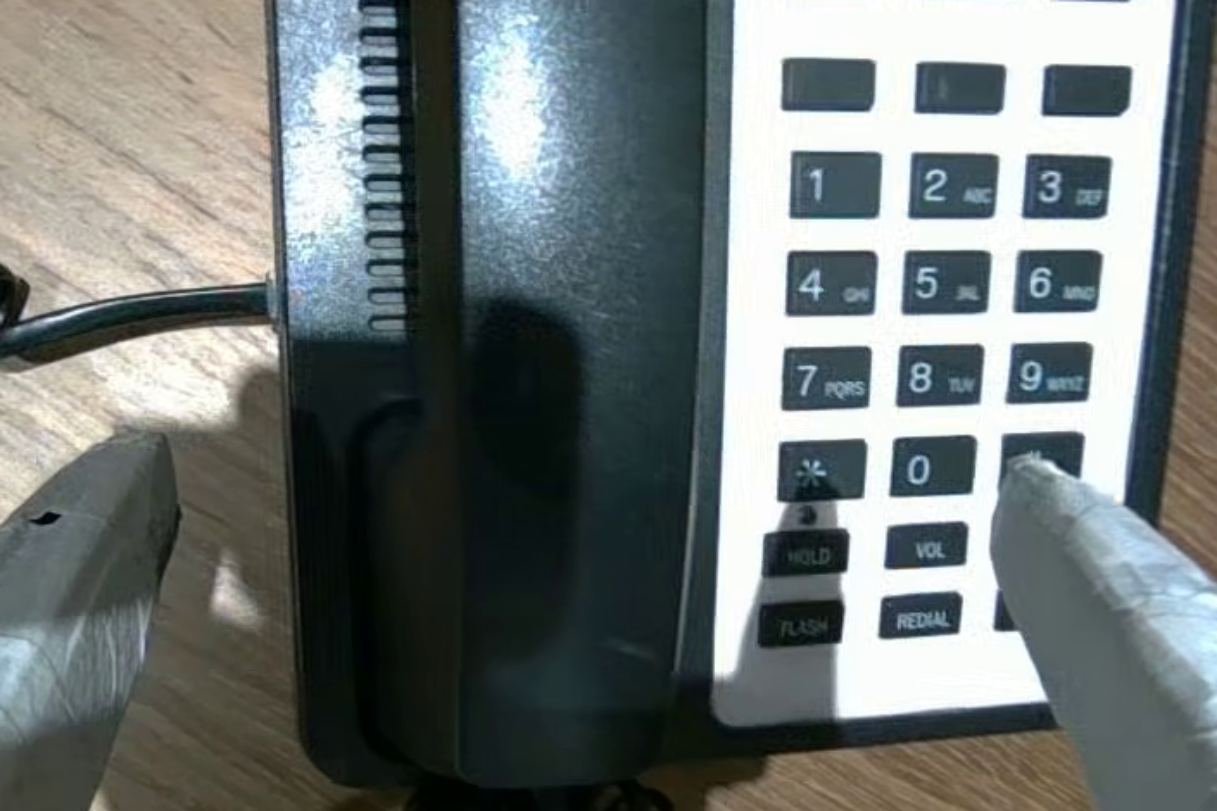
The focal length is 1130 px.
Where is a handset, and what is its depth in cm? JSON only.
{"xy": [565, 244], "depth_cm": 14.0}
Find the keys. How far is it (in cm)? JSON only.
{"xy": [938, 285], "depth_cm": 17.3}
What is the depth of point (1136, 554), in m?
0.123
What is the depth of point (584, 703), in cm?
15.7
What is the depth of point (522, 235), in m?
0.139
